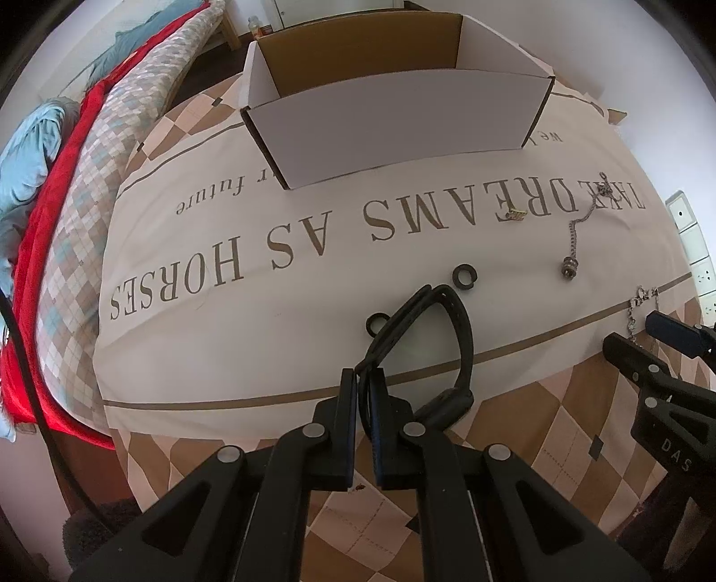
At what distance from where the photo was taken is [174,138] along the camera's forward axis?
20.6cm

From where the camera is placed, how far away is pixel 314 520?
117 mm

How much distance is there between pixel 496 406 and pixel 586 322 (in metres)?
0.08

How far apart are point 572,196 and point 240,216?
23.6cm

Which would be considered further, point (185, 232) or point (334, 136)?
point (185, 232)

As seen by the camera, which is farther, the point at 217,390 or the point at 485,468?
the point at 217,390

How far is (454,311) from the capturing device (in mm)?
129

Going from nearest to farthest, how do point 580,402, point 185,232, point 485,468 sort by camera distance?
1. point 485,468
2. point 580,402
3. point 185,232

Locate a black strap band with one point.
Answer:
(448, 323)

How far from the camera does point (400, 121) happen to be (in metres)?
0.12

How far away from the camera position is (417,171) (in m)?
0.16

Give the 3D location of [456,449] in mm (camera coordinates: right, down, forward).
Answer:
(30, 45, 72)

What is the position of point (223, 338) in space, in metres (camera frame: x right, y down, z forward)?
(-0.080, 0.020, 0.146)

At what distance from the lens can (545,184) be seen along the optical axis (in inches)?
5.82

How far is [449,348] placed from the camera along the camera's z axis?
13.2 cm

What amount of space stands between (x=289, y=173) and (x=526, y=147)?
0.18 m

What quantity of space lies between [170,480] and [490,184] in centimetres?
29.5

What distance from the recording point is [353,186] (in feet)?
0.53
